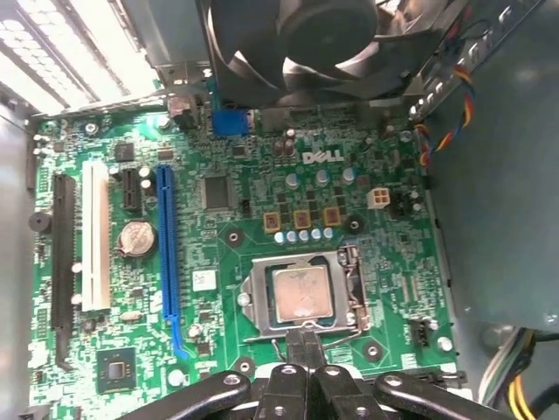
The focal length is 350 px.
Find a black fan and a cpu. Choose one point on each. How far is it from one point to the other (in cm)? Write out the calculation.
Black fan: pixel (296, 36), depth ≈ 12.4 cm
Cpu: pixel (300, 293), depth ≈ 19.9 cm
Offset across the image ≈ 11.0 cm
Depth offset = 19.9 - 12.4 = 7.5 cm
Straight-line distance = √(offset across the image² + depth offset²) = √(11.0² + 7.5²) = 13.3 cm
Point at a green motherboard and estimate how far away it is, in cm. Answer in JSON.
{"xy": [237, 157], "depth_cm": 21.8}
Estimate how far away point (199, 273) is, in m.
0.204
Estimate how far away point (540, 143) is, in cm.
13.8
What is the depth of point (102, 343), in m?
0.195
